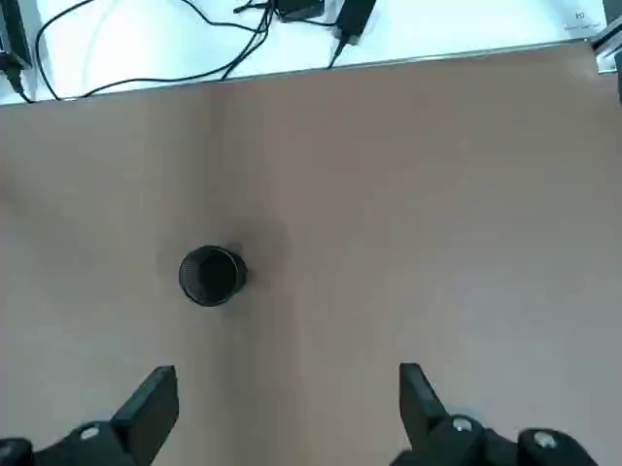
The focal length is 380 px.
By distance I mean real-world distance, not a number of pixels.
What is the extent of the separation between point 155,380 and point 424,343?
59.2 cm

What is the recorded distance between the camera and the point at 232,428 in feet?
2.07

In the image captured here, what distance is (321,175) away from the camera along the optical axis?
2.183 ft

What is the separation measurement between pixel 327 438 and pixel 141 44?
772mm

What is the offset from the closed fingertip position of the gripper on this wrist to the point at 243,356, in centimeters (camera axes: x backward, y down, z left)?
(-48.5, 15.4, 10.9)

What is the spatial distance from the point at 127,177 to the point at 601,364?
0.89 meters

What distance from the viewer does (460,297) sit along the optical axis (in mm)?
654

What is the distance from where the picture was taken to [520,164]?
0.67 m

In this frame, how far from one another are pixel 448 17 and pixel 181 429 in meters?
0.88

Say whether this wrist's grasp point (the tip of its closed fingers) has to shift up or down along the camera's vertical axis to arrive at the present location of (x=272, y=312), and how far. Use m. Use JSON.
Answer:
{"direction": "down", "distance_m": 0.079}

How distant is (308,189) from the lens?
663 mm

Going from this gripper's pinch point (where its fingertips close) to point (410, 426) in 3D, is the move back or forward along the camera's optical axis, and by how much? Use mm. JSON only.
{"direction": "back", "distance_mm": 35}

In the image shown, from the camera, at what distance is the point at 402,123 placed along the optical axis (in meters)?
0.68

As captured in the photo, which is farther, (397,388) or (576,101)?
(576,101)

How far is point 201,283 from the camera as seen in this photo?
61.7 cm

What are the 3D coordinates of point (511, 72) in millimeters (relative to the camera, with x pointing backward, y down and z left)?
(-687, -299, -367)

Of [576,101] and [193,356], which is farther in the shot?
[576,101]

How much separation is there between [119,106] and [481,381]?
80.0 cm

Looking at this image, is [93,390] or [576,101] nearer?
[93,390]

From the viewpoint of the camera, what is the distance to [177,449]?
2.057ft

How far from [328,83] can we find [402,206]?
259 mm

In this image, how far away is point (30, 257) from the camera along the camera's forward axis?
2.120ft

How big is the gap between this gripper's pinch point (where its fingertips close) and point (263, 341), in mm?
509

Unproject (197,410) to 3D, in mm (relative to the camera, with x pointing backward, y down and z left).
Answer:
(-633, 297, 194)

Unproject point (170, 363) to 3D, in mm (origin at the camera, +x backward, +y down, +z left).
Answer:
(-638, 220, 241)
